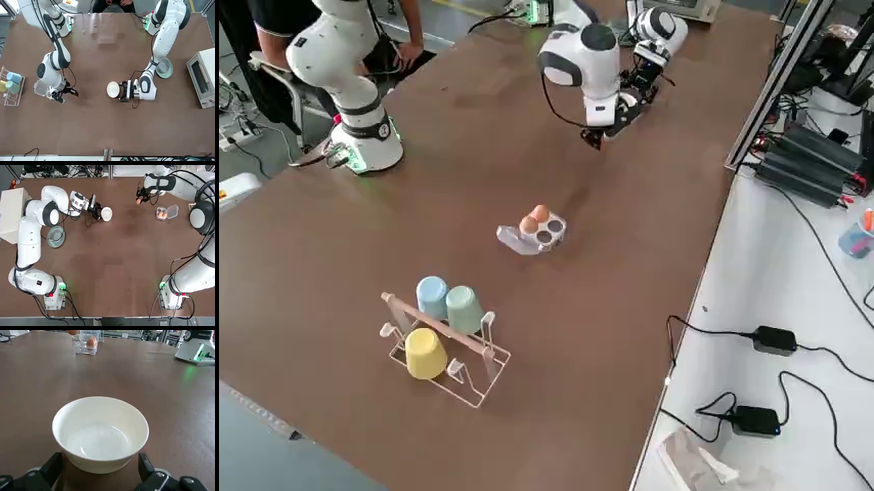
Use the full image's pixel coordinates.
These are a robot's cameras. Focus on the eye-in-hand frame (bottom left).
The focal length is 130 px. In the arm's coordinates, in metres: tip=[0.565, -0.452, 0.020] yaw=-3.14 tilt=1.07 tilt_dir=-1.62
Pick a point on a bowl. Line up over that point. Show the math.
Bowl: pixel (100, 430)
Going straight down, the gripper lands at: (100, 460)
Gap right in the picture ~ -0.003 m
Gap up in the picture ~ 0.049 m
Picture right, in the arm's axes = (cos(yaw), sin(yaw)) = (cos(-3.14), sin(-3.14)) = (-1.000, -0.002)
Picture up, in the arm's axes = (-sin(yaw), cos(yaw)) = (0.002, -1.000)
Move = gap right * picture right + gap up * picture up = -0.003 * (-1.000, -0.002) + 0.049 * (0.002, -1.000) = (0.003, -0.049) m
New position = tip + move = (0.565, -0.452) + (0.003, -0.049) = (0.568, -0.501) m
Distance to move = sqrt(0.003**2 + (-0.049)**2) = 0.049 m
Lined up before the move (within 0.02 m)? 0.049 >= 0.02, so no
